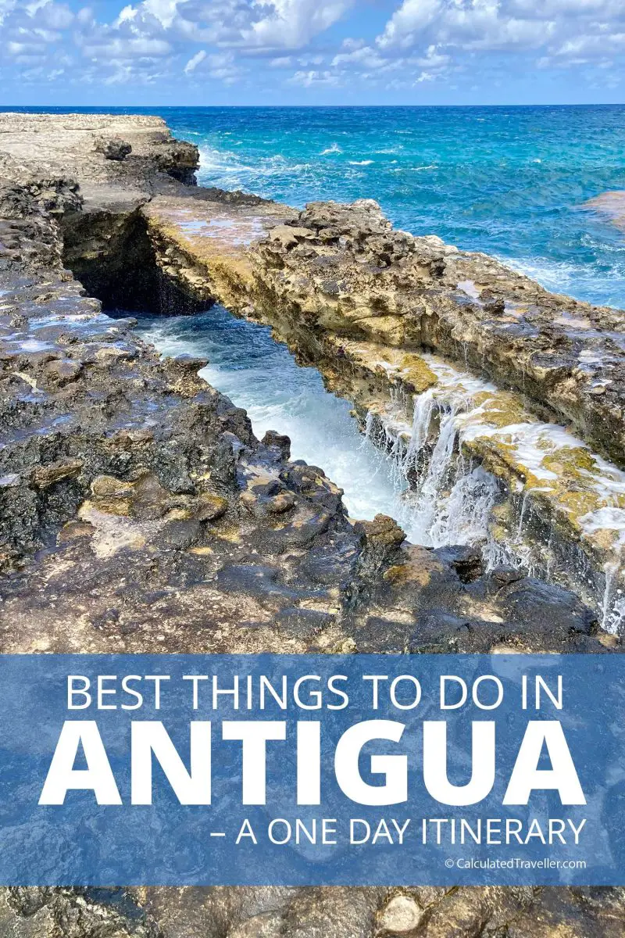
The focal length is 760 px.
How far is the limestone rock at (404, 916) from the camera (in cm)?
241.6
